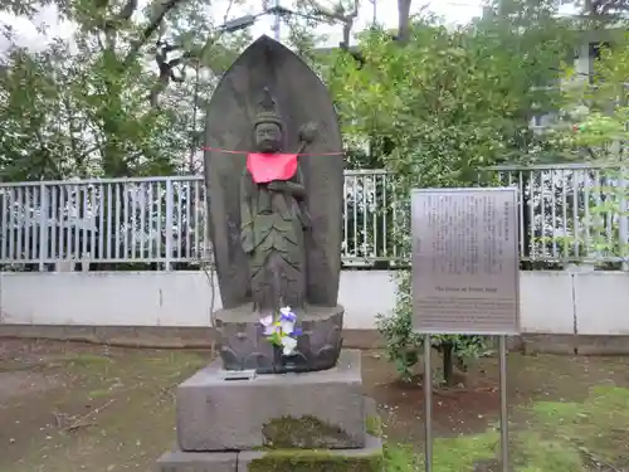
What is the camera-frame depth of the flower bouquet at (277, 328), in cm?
318.2
